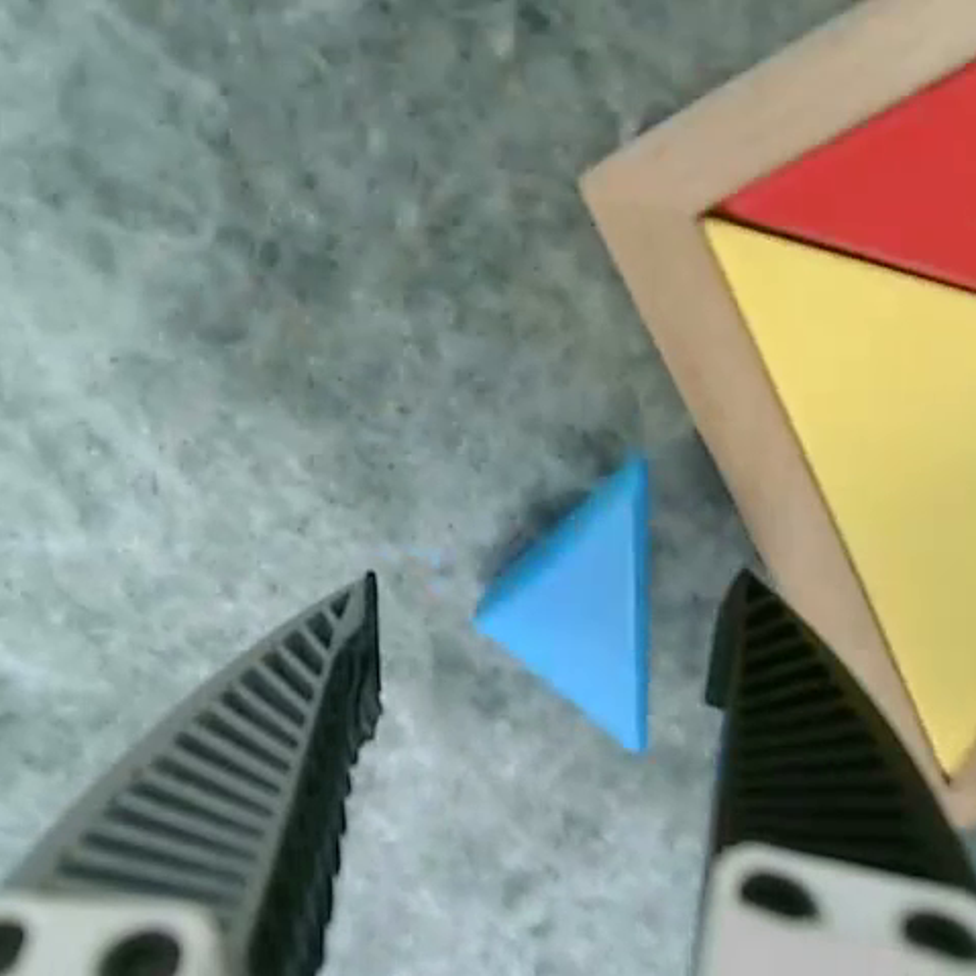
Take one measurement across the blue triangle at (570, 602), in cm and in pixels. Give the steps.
Physical span ≈ 2.4 cm
Opposite edges: (479, 602), (648, 602)
Apparent span = 648 - 479 = 169 px
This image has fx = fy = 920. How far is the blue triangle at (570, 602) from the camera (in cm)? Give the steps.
Depth = focal length * physical span / apparent span = 920 * 2.4 / 169 = 13.1 cm
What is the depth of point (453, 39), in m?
0.10
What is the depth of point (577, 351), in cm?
12.2
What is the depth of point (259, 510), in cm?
13.4
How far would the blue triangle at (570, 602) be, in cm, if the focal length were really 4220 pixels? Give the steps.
Depth = focal length * physical span / apparent span = 4220 * 2.4 / 169 = 59.9 cm
